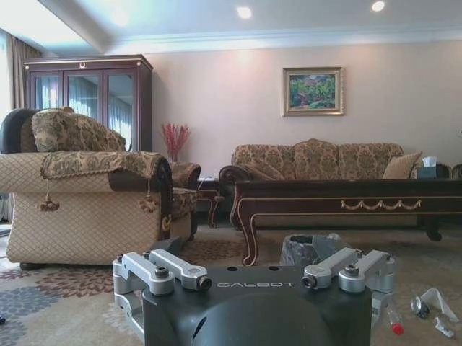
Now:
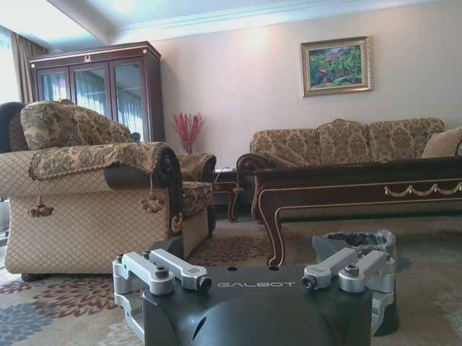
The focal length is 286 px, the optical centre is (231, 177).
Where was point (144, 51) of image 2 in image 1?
[138, 63]
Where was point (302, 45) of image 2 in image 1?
[284, 69]
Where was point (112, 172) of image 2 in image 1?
[115, 176]
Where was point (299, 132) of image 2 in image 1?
[277, 148]
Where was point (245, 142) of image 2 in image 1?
[227, 154]
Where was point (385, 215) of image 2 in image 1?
[348, 227]
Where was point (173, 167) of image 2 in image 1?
[166, 175]
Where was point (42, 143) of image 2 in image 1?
[51, 146]
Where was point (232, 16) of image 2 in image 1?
[222, 37]
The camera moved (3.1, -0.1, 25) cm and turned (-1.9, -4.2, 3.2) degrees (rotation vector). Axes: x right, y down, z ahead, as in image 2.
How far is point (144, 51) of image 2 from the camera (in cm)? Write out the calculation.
In image 1: (138, 63)
Lens distortion: small
Without the rotation = (138, 63) rotated by (1.9, 4.2, -3.2) degrees = (153, 59)
Parallax in x = 153 − 144 = 9 px, too small to triangulate
Estimated depth ≈ 324.1 cm
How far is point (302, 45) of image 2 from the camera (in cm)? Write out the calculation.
In image 1: (284, 69)
Lens distortion: small
Without the rotation = (284, 69) rotated by (1.9, 4.2, -3.2) degrees = (300, 53)
Parallax in y = 53 − 45 = 8 px, too small to triangulate
Estimated depth ≈ 341.1 cm
